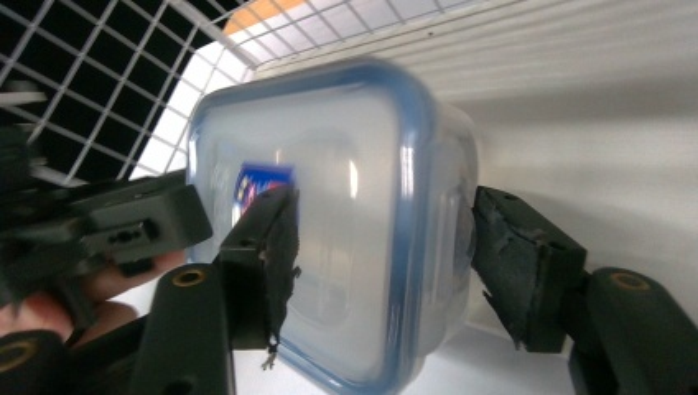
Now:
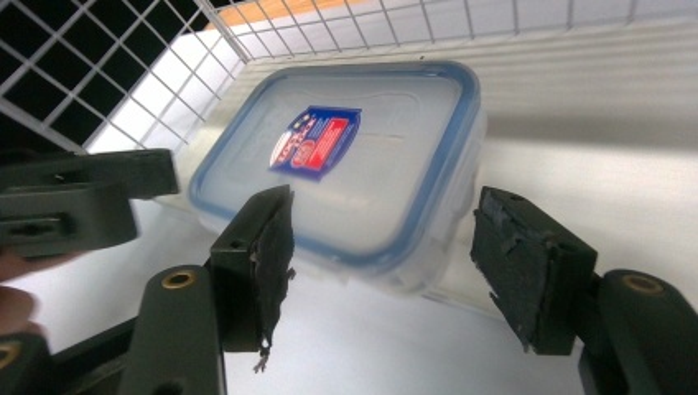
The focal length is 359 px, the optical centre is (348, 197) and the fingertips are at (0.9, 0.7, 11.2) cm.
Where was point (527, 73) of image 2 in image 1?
[559, 32]
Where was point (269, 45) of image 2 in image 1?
[272, 47]
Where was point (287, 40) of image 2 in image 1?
[287, 38]
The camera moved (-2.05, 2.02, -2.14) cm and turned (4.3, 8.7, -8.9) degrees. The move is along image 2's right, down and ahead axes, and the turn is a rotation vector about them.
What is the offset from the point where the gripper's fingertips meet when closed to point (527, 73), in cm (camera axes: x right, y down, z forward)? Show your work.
In image 1: (559, 32)
Lens distortion: small
With the camera's turn undone = (559, 32) rotated by (-4.3, -8.7, 8.9) degrees = (505, 101)
Parallax in y = 101 - 73 = 28 px
Pixels from centre = 101 - 197 = -96 px
Depth = (focal length × move down - pixels from centre × move ahead) / parallax = (359 × 2.02 - (-96) × (-2.14)) / 28 = (725.18 - 205.44) / 28 = 519.74 / 28 = 18.6 cm
Right of the camera = (x - centre x) × depth / focal length = (527 - 348) × 18.6 / 359 = 9.3 cm
Down from the camera = (y - centre y) × depth / focal length = (73 - 197) × 18.6 / 359 = -6.4 cm
Offset = (right, down, depth) - fingertips = (9.3, -6.4, 18.6) - (0.9, 0.7, 11.2) = (8.4, -7.1, 7.4) cm
If I closed now, would that point be between the fingertips? no
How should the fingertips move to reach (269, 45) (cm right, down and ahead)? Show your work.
In image 1: (272, 47)
Lens distortion: small
With the camera's turn undone = (272, 47) rotated by (-4.3, -8.7, 8.9) degrees = (239, 58)
Parallax in x = 239 - 269 = -30 px
Pixels from centre = 239 - 348 = -109 px
Depth = (focal length × move right - pixels from centre × move ahead) / parallax = (359 × (-2.05) - (-109) × (-2.14)) / (-30) = (-735.95 - 233.26) / (-30) = -969.21 / (-30) = 32.3 cm
Right of the camera ≈ -7.2 cm
Down from the camera ≈ -13.8 cm
Offset = (right, down, depth) - fingertips = (-7.2, -13.8, 32.3) - (0.9, 0.7, 11.2) = (-8.1, -14.5, 21.1) cm
If I closed now, would that point be between the fingertips? no
